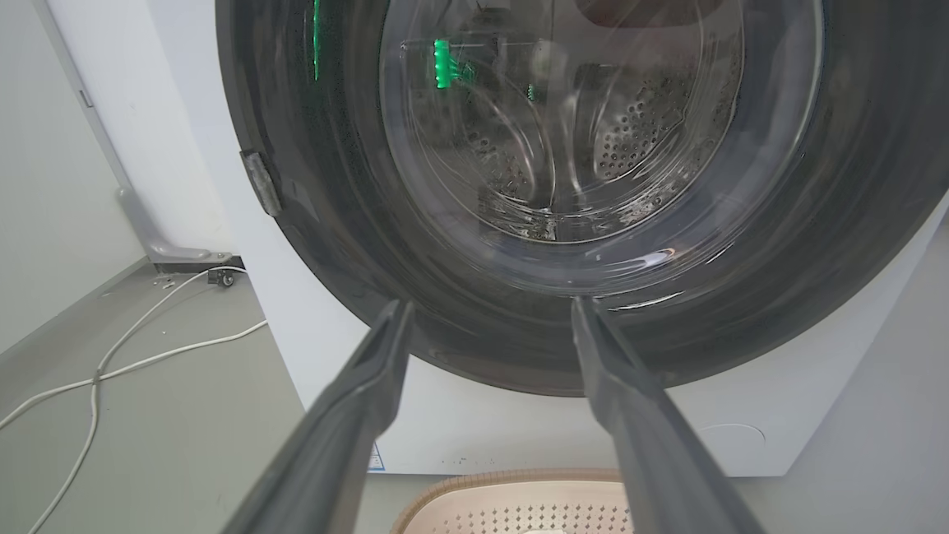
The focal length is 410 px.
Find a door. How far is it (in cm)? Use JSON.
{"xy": [489, 304], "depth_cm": 35.7}
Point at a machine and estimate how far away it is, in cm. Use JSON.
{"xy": [506, 431], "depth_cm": 48.2}
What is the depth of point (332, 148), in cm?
29.3
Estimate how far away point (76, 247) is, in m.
0.869
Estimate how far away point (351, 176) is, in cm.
30.6
